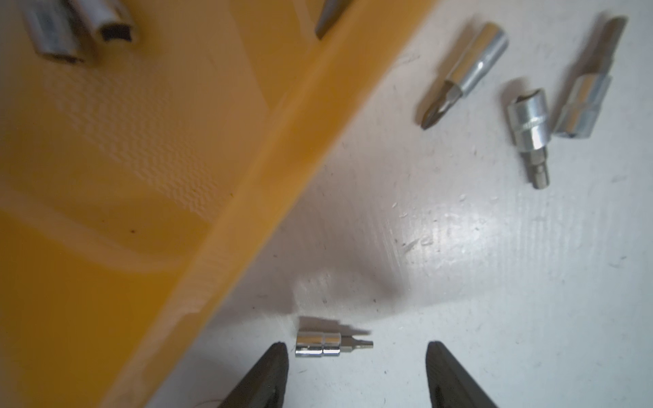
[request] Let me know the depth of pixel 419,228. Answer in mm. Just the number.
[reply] 98
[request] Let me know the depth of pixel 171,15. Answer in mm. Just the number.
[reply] 72
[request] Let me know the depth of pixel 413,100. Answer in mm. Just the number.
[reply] 83
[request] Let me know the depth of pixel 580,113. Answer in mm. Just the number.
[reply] 80
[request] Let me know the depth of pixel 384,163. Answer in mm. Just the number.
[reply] 90
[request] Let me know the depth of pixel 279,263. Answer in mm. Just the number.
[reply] 103
